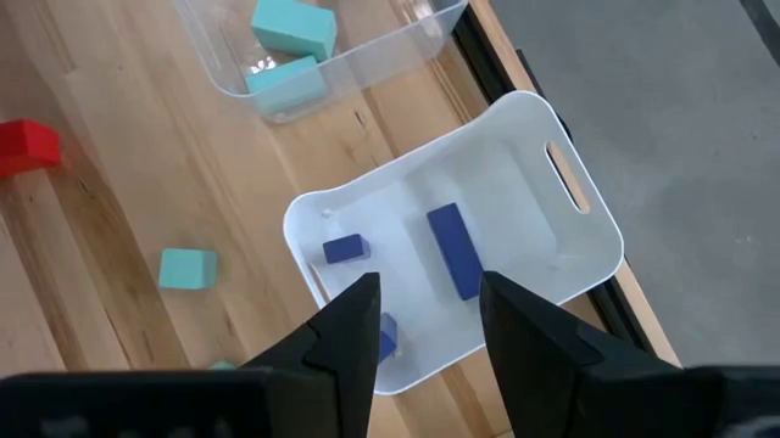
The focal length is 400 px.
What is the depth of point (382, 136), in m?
0.340
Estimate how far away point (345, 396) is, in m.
0.066
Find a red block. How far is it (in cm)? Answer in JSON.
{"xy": [28, 139], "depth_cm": 29.9}
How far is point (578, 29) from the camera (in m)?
1.285
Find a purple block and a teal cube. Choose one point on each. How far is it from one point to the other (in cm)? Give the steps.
Purple block: pixel (445, 220), depth ≈ 31.7 cm
Teal cube: pixel (188, 265), depth ≈ 29.4 cm
Offset across the image ≈ 19.8 cm
Depth offset = 31.7 − 29.4 = 2.3 cm
Total distance = √(offset across the image² + depth offset²) = √(19.8² + 2.3²) = 19.9 cm
